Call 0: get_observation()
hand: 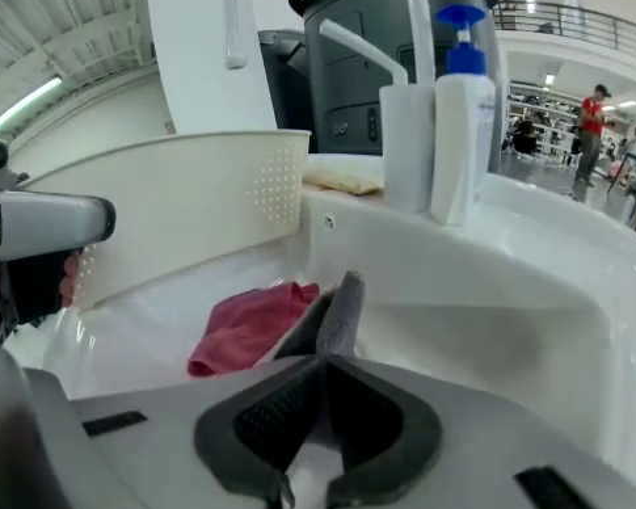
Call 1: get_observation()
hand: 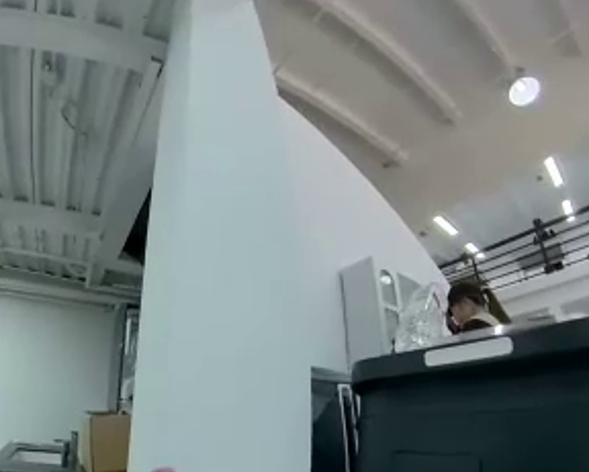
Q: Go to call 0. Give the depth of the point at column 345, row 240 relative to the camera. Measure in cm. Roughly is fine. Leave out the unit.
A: 25
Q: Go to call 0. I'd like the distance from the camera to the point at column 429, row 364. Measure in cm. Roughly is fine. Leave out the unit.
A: 19
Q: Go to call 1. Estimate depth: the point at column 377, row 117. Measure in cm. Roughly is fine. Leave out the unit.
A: 566
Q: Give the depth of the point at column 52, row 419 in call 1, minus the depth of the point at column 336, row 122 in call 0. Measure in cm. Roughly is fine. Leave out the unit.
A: 174
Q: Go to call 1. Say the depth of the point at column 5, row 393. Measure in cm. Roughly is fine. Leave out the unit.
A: 208
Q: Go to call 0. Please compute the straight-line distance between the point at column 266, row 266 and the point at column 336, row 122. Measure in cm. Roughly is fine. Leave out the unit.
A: 49
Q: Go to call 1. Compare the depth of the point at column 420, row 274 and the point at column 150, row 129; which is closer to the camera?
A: point at column 150, row 129
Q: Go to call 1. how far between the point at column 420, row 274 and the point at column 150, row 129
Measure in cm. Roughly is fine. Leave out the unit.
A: 252
